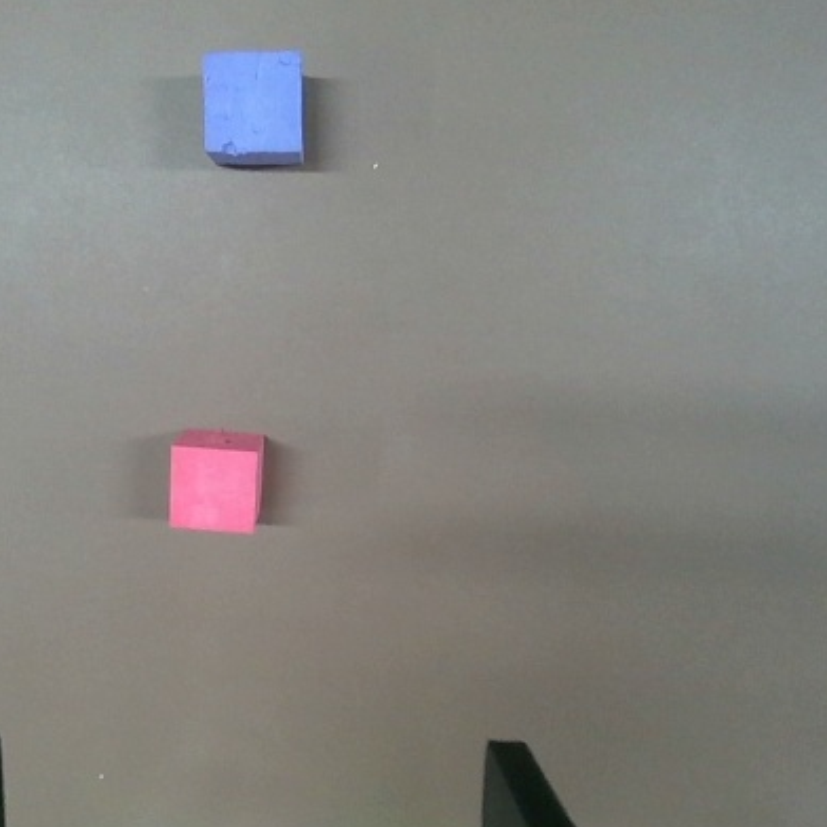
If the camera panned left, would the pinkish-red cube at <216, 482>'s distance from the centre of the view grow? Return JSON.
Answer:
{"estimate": "no"}
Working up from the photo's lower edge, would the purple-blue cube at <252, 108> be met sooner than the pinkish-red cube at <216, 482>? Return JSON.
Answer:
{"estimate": "no"}
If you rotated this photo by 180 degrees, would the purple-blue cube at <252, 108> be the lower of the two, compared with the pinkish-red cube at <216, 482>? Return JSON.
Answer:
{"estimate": "yes"}
